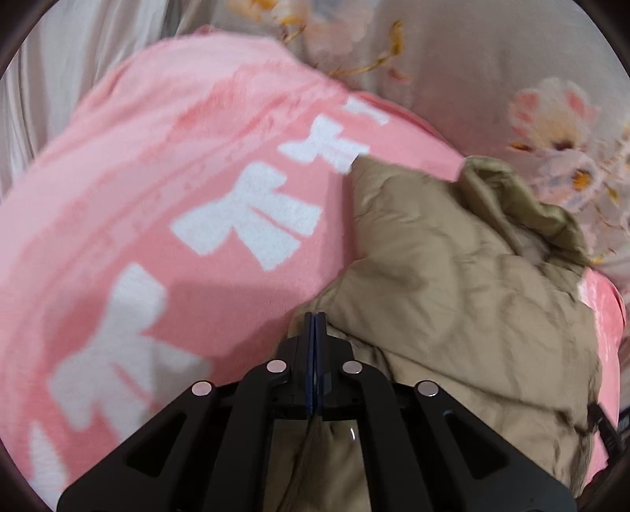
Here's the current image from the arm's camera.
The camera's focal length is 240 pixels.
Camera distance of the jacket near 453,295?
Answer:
Looks like 123mm.
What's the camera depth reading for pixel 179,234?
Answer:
Depth: 162mm.
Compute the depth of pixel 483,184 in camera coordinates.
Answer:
Depth: 221mm.
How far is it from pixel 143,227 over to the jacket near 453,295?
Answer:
Straight line: 226mm.
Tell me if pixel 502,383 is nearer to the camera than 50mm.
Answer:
No.
